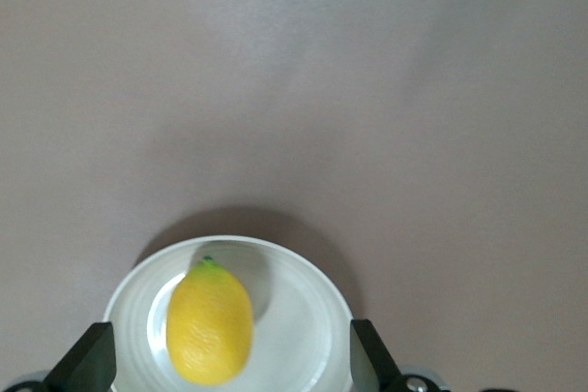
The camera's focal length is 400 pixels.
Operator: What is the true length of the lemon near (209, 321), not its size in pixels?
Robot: close to 8.5 centimeters
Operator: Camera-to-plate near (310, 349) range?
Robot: Roughly 32.1 centimeters from the viewpoint.
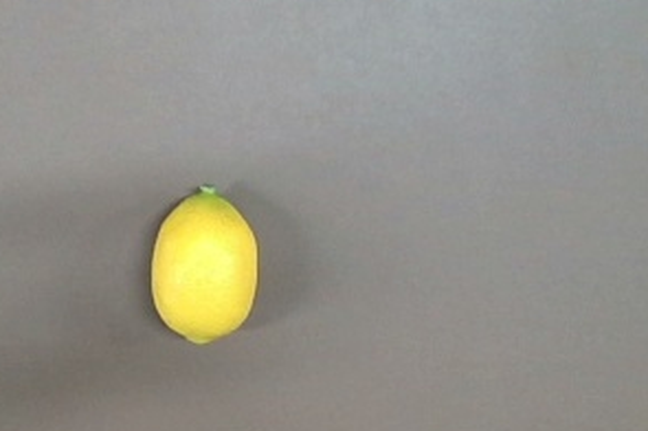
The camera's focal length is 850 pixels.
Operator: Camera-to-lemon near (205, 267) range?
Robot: Roughly 47.8 centimeters from the viewpoint.
